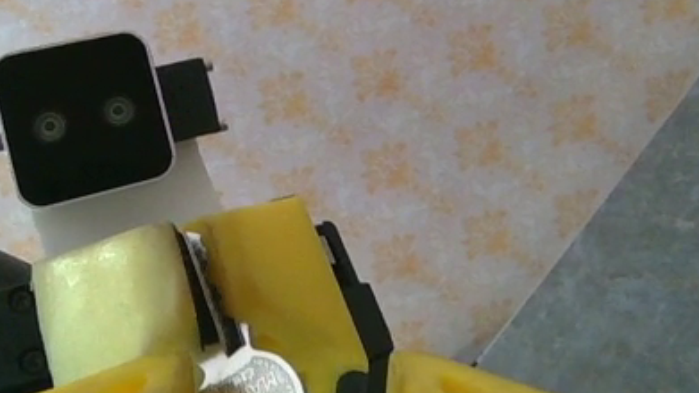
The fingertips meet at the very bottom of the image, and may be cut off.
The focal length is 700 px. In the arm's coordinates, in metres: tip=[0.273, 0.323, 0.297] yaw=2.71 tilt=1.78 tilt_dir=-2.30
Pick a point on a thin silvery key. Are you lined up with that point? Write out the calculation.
Thin silvery key: at (249, 372)
Going straight down, the gripper lands at: (292, 383)
Error right in the image ≈ -0.005 m
Error up in the image ≈ 0.006 m
Image right, in the arm's axes = (cos(yaw), sin(yaw)) = (cos(2.71), sin(2.71)) = (-0.908, 0.418)
Image up, in the arm's axes = (-sin(yaw), cos(yaw)) = (-0.418, -0.908)
Move = error right × image right + error up × image up = -0.005 × (-0.908, 0.418) + 0.006 × (-0.418, -0.908) = (0.002, -0.008) m
New position = tip + move = (0.273, 0.323) + (0.002, -0.008) = (0.275, 0.315) m
Length of the move = √(0.002² + (-0.008)²) = 0.008 m
Lined up (within 0.02 m)? 0.008 < 0.02, so yes
